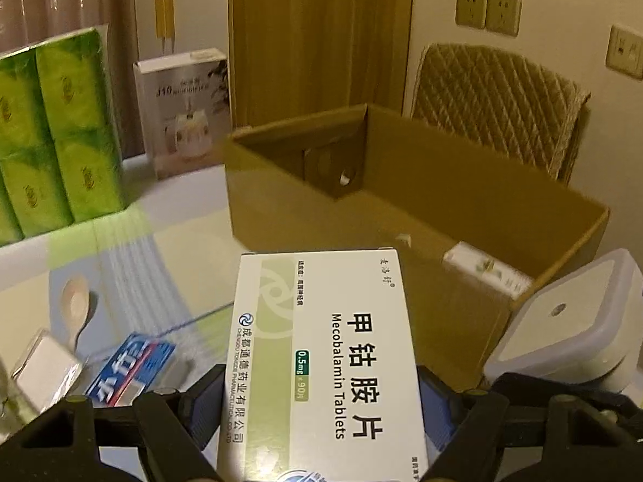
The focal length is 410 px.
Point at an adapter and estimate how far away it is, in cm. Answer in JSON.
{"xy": [569, 320], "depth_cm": 12.4}
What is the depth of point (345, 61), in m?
0.850
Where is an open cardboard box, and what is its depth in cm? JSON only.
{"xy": [438, 211], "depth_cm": 48.6}
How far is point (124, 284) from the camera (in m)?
0.408
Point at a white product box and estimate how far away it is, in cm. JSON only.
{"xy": [182, 108], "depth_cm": 54.9}
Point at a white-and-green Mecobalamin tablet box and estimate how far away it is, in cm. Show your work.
Position in the image: (323, 357)
Edge pixels: (226, 369), (417, 373)
Size in pixels = sqrt((417 - 226)**2 + (373 - 369)**2) = 191 px
Physical size ~ 6.8 cm
Depth = focal length * physical size / size in pixels = 410 * 6.8 / 191 = 14.6 cm
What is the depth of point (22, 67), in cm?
33.9
